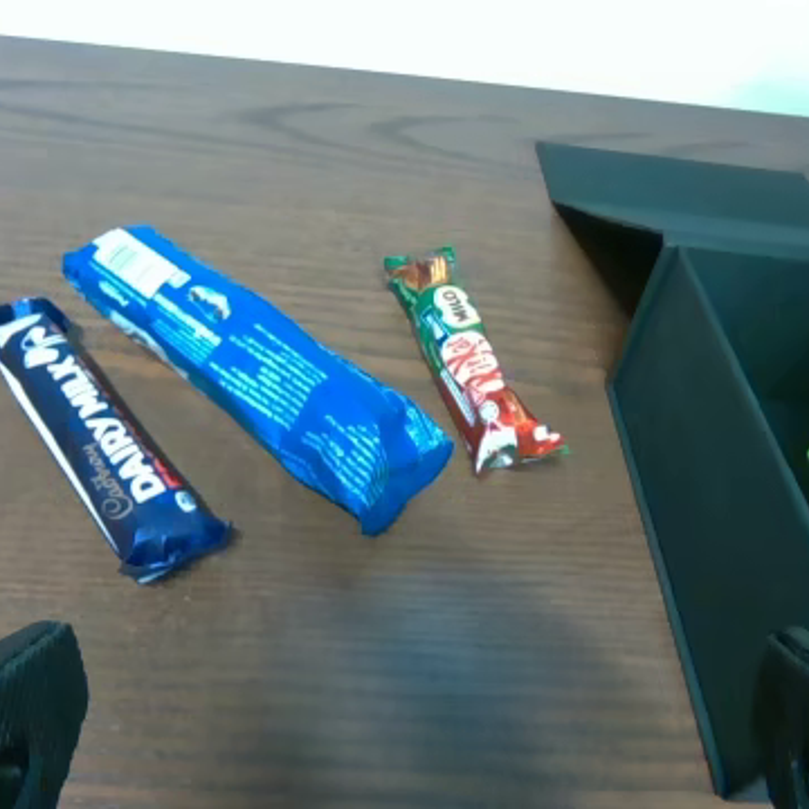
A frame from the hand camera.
length the blue chocolate bar seen at column 353, row 439 please
Answer in a sentence.
Answer: I'd put the blue chocolate bar seen at column 353, row 439 at 16.6 cm.
Is the blue chocolate bar seen at column 353, row 439 small enough across to fit a 10 cm opening?
Answer: yes
